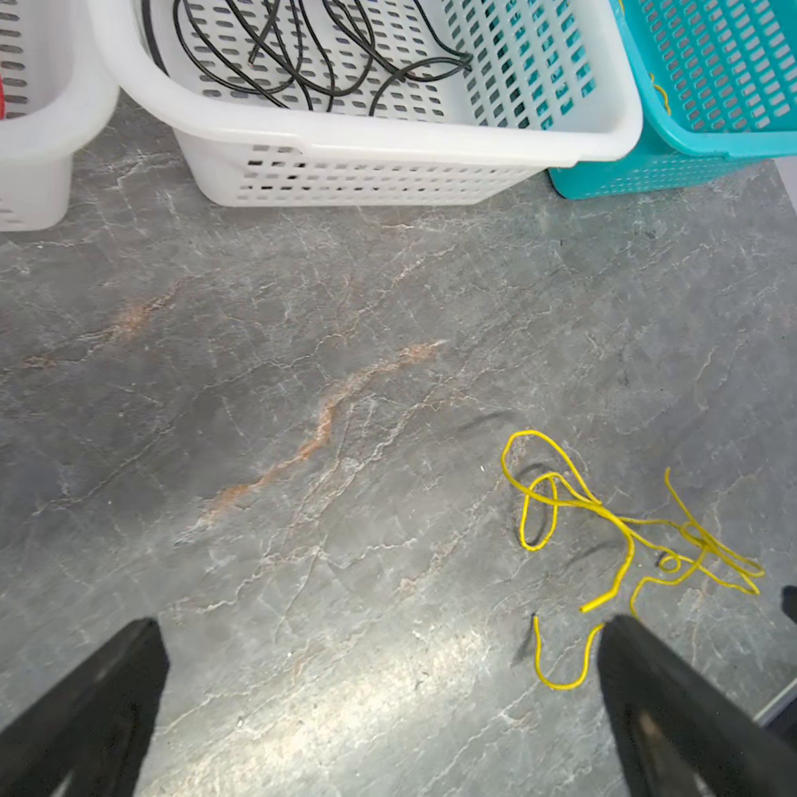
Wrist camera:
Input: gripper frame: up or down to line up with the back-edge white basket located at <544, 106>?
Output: Up
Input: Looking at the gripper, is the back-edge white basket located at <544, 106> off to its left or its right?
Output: Right
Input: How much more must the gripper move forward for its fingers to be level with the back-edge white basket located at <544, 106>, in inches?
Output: 11 inches
